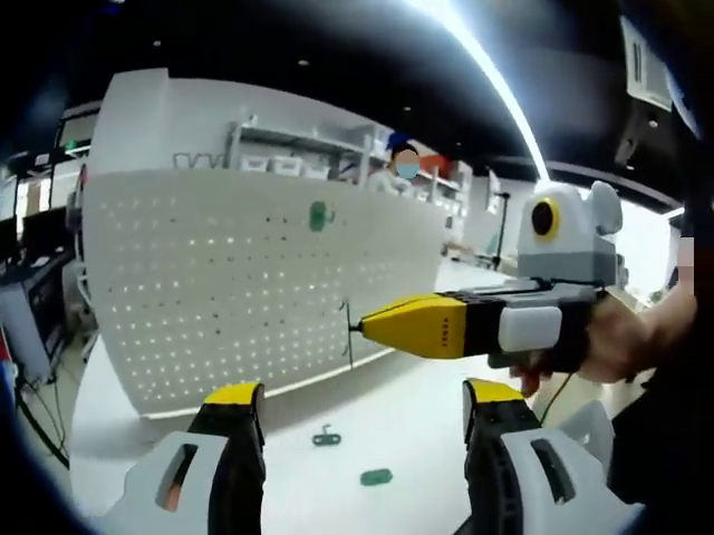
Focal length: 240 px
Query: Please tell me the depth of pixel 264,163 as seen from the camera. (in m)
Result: 1.92m.
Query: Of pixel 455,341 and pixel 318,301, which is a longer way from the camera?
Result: Pixel 318,301.
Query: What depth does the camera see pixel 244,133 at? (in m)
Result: 1.84m.
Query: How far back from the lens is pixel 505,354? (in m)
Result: 0.10m.
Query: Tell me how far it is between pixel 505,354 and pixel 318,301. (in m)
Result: 0.32m.
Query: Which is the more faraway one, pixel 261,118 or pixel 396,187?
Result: Pixel 261,118.
